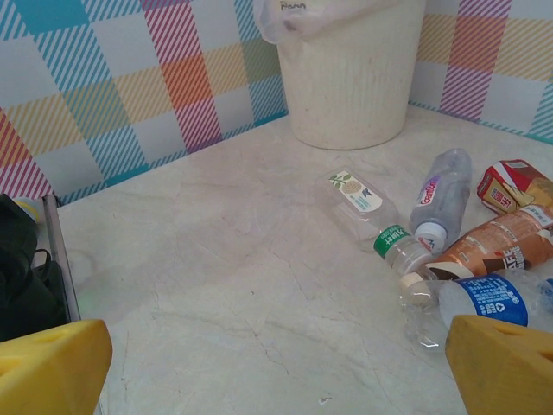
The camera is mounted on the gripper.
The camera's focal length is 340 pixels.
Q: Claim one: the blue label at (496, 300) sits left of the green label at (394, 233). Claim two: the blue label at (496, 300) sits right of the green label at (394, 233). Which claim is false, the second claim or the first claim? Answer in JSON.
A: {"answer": "the first claim"}
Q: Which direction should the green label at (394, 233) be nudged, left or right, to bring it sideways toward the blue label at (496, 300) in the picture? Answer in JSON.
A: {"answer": "right"}
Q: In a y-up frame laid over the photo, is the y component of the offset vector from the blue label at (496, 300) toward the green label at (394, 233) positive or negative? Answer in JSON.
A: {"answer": "positive"}
